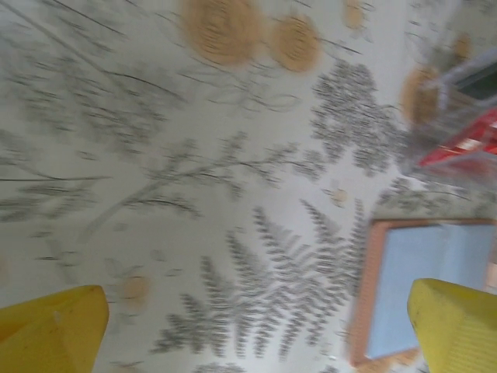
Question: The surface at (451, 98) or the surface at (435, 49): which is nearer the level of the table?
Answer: The surface at (435, 49)

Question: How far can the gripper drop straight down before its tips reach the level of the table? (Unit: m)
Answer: ~0.06 m

